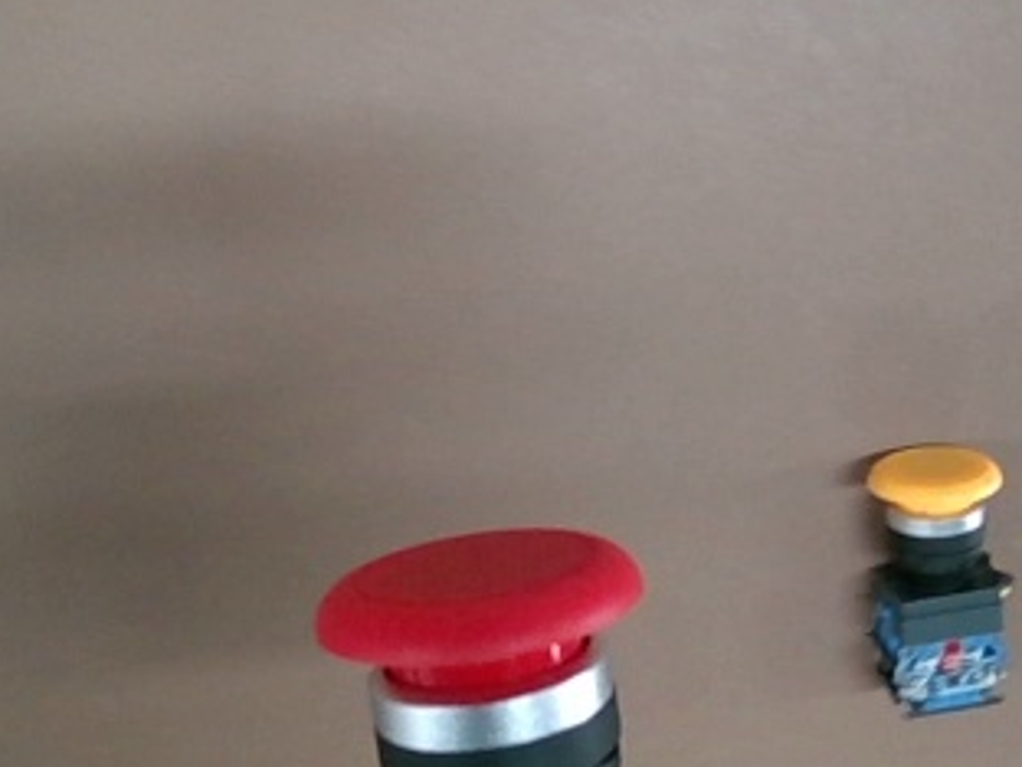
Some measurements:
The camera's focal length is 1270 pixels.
Give me the width of the yellow-orange capped button, please.
(A) 20 mm
(B) 40 mm
(C) 80 mm

(B) 40 mm

How long is the yellow-orange capped button please?
(A) 134 mm
(B) 81 mm
(C) 222 mm

(B) 81 mm

